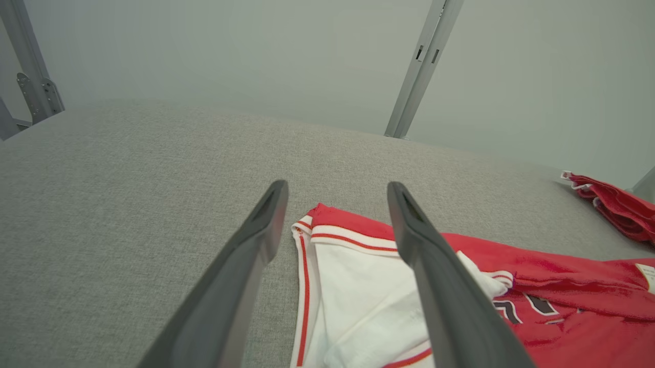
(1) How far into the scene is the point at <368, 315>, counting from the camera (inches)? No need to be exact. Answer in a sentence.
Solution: The estimated depth of the point at <368, 315> from the camera is 7 in.
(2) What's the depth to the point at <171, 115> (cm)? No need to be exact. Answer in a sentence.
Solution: Along the camera's viewing axis, the point at <171, 115> is 37 cm out.
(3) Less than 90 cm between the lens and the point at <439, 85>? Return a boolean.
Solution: True
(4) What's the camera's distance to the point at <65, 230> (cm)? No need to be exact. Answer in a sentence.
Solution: In this image, the depth of the point at <65, 230> is roughly 19 cm.
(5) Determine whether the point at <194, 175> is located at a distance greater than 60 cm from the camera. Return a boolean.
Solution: False
